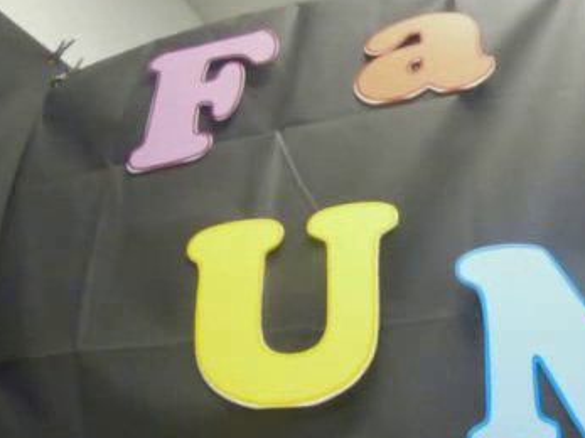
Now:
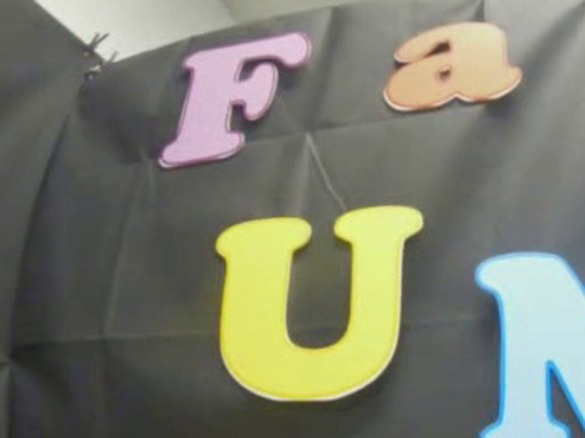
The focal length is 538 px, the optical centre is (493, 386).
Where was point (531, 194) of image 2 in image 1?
[510, 185]
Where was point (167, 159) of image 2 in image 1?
[135, 164]
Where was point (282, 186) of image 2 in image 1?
[253, 186]
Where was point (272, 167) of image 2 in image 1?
[241, 168]
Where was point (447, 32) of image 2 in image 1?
[417, 23]
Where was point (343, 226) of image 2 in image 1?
[316, 225]
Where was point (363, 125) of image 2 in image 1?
[334, 121]
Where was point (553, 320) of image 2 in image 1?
[538, 313]
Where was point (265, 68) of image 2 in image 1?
[232, 67]
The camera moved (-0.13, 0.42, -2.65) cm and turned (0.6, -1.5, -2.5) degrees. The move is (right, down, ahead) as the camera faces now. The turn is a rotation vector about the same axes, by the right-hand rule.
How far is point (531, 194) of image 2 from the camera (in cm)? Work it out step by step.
Match in image 1: (510, 185)
Lens distortion: too large to triangulate
Depth by eye: about 81.4 cm
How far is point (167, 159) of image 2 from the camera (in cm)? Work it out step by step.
Match in image 1: (135, 164)
Lens distortion: too large to triangulate
Depth by eye: about 86.0 cm
